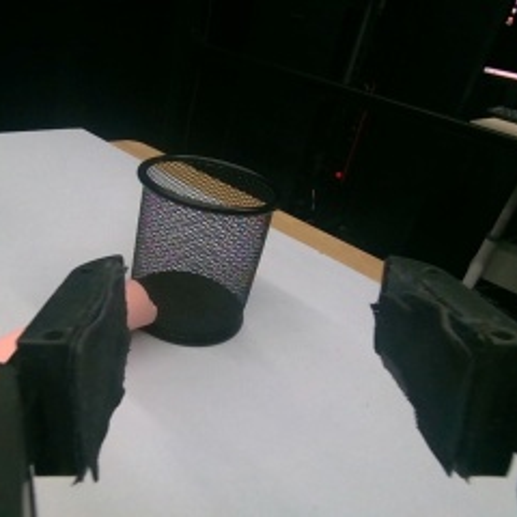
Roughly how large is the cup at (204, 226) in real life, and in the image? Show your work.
Actual span ≈ 12.6 cm
Edge pixels: (197, 346), (209, 159)
Apparent span = √((209 − 197)² + (346 − 159)²) = 187 px
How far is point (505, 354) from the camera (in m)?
0.066
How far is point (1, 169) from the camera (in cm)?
48.6
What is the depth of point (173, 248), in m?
0.272
